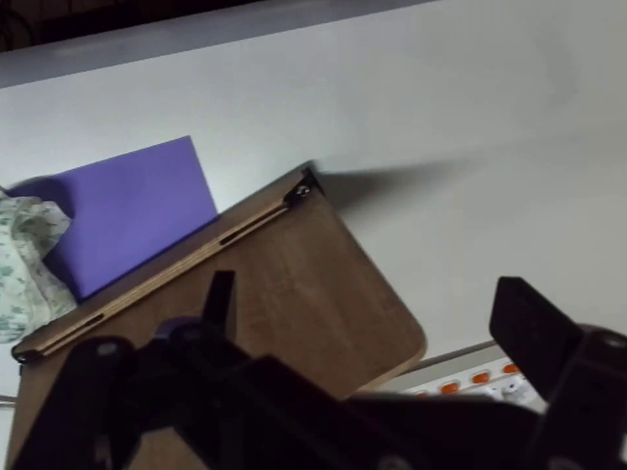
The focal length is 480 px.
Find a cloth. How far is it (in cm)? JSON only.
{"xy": [6, 296], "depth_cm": 50.6}
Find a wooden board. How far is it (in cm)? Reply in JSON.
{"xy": [325, 317], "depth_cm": 40.0}
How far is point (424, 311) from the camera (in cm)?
63.1
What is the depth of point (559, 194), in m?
0.603
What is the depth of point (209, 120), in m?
0.528
